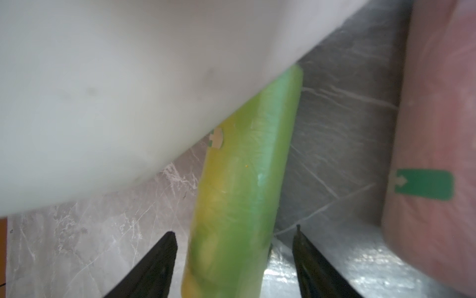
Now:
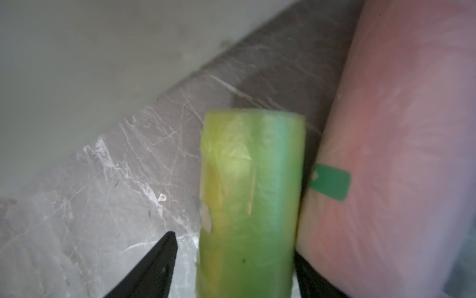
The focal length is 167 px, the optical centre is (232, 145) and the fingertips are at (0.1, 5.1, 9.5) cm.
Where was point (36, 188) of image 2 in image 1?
[105, 214]
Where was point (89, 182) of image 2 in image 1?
[157, 199]
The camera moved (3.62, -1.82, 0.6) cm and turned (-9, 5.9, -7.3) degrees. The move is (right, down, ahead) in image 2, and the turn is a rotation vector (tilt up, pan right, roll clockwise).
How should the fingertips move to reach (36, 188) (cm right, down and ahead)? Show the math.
Same point in image 1: (105, 214)
Lens distortion: small
Without the rotation = (105, 214) rotated by (9, -5.9, 7.3) degrees = (76, 172)
Shift in x = 76 − 36 = 40 px
Pixels from centre = 76 − 232 = -156 px
Depth = (focal length × move right − pixels from centre × move ahead) / shift = (167 × 3.62 − (-156) × 0.6) / 40 = (604.54 − (-93.6)) / 40 = 698.14 / 40 = 17.5 cm
Right of the camera ≈ -20.7 cm
Down from the camera ≈ 4.3 cm
From the fingertips = (right, down, depth) − fingertips = (-20.7, 4.3, 17.5) − (0.1, 5.1, 9.5) = (-20.8, -0.8, 8.0) cm
Between the fingers? no
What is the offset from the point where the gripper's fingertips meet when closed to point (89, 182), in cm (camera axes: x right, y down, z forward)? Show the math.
Same point in image 1: (157, 199)
Lens distortion: small
Without the rotation = (157, 199) rotated by (9, -5.9, 7.3) degrees = (133, 162)
Shift in x = 133 − 89 = 44 px
Pixels from centre = 133 − 232 = -99 px
Depth = (focal length × move right − pixels from centre × move ahead) / shift = (167 × 3.62 − (-99) × 0.6) / 44 = (604.54 − (-59.4)) / 44 = 663.94 / 44 = 15.1 cm
Right of the camera ≈ -13.0 cm
Down from the camera ≈ 3.1 cm
From the fingertips = (right, down, depth) − fingertips = (-13.0, 3.1, 15.1) − (0.1, 5.1, 9.5) = (-13.1, -2.0, 5.6) cm
Between the fingers? no
